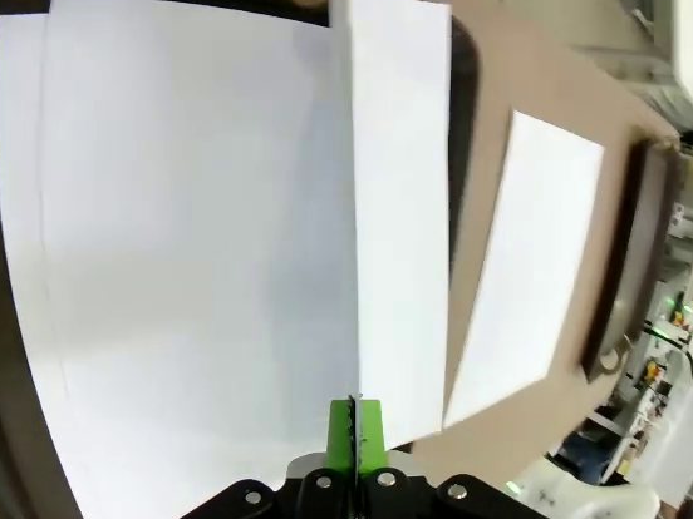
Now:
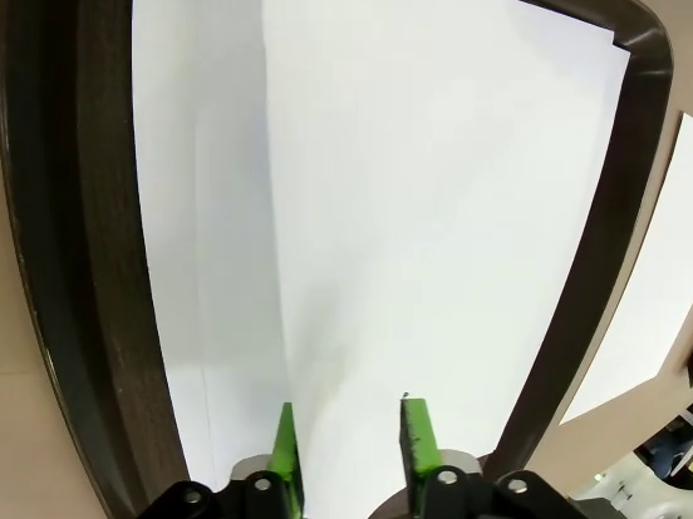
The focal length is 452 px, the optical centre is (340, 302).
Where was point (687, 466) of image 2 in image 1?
[616, 471]
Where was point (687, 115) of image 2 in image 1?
[517, 112]
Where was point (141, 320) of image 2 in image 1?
[5, 317]
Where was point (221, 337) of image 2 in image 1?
[74, 334]
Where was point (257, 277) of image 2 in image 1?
[99, 276]
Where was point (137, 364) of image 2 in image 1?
[5, 360]
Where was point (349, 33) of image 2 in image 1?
[162, 64]
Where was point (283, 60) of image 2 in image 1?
[109, 90]
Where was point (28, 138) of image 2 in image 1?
out of view
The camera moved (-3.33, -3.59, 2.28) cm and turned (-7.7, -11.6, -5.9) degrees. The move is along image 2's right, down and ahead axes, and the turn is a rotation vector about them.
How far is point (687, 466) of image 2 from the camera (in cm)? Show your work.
Same point in image 1: (616, 471)
Lens distortion: too large to triangulate
Estimated depth ≈ 187.4 cm
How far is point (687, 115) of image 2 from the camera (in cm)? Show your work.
Same point in image 1: (517, 112)
Lens distortion: too large to triangulate
Estimated depth ≈ 24.2 cm
